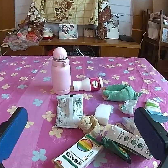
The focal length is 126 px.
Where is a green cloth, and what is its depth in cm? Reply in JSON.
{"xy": [120, 93], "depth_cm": 40.0}
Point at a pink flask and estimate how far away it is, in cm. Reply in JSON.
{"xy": [60, 74], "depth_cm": 41.3}
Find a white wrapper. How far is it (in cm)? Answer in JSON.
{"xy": [69, 111], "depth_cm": 33.9}
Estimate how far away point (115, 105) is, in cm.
39.9
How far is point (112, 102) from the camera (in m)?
0.41
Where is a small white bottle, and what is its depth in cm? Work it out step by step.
Location: (87, 84)
Edges: (72, 86), (102, 83)
Size in pixels = √((102 - 72)² + (86 - 83)²) = 30 px
Physical size ≈ 11.1 cm
Depth = focal length × physical size / size in pixels = 126 × 11.1 / 30 = 46.6 cm
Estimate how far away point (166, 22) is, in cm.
119.4
